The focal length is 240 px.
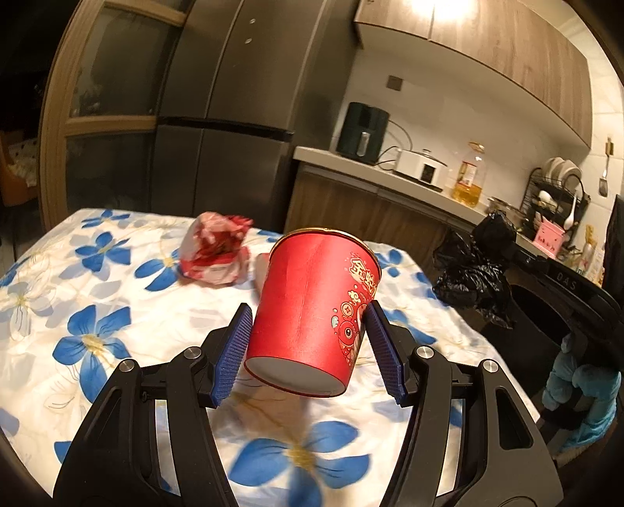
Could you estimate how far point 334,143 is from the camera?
129.6 centimetres

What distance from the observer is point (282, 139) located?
74.1 centimetres

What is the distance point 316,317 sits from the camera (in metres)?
0.101

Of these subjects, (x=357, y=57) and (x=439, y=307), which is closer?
(x=439, y=307)

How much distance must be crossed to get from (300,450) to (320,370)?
0.338 ft

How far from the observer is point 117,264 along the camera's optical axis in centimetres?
22.7

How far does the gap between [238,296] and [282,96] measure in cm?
69.8

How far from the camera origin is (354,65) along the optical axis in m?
1.103

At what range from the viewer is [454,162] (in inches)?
44.91

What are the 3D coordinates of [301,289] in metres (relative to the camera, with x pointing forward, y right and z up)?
(0.111, -0.004, -0.019)

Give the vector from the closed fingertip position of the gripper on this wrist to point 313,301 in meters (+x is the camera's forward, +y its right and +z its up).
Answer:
(-0.024, 0.002, 0.011)

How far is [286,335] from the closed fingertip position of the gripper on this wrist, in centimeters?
3.8

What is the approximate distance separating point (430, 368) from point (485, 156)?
1546 mm

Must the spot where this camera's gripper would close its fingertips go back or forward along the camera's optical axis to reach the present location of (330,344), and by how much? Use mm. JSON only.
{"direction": "back", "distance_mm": 37}

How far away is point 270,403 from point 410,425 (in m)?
0.141

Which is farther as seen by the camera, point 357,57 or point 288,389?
point 357,57

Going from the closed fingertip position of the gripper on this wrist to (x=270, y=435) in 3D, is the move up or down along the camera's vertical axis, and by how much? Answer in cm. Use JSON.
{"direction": "down", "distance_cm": 9.9}

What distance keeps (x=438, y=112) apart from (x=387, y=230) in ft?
2.886

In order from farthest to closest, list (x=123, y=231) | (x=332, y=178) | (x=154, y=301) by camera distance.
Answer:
(x=332, y=178) > (x=123, y=231) > (x=154, y=301)

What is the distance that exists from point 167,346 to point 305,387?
0.139 m

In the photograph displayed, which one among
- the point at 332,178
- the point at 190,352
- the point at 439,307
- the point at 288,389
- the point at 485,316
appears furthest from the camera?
the point at 332,178

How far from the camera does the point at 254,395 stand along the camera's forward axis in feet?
0.516

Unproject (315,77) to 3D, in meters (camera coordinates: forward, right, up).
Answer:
(0.725, 0.023, 0.641)

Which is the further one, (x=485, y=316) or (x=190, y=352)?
(x=485, y=316)

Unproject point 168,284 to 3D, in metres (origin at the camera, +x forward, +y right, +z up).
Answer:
(0.238, -0.162, -0.041)

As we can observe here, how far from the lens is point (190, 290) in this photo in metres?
0.241

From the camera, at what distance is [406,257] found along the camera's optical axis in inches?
19.84
